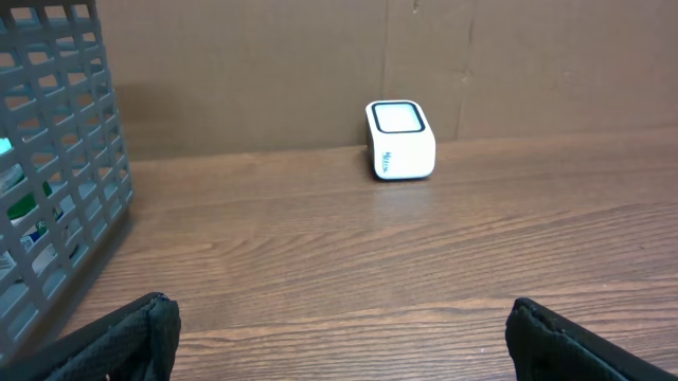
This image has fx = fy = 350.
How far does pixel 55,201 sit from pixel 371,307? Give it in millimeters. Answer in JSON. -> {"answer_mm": 270}
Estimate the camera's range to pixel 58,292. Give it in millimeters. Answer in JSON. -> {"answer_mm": 271}
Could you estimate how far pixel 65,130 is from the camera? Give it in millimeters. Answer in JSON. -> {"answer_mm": 277}
